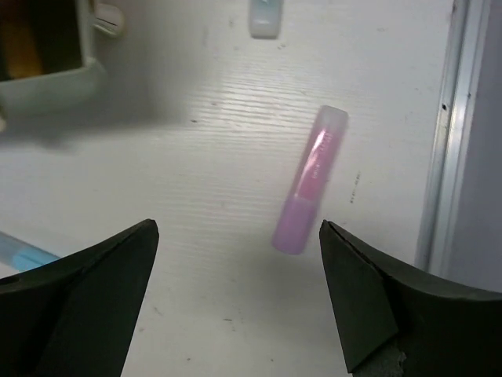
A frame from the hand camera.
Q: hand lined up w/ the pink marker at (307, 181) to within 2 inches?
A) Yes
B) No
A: B)
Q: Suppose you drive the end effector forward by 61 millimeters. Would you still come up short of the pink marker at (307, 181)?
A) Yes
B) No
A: A)
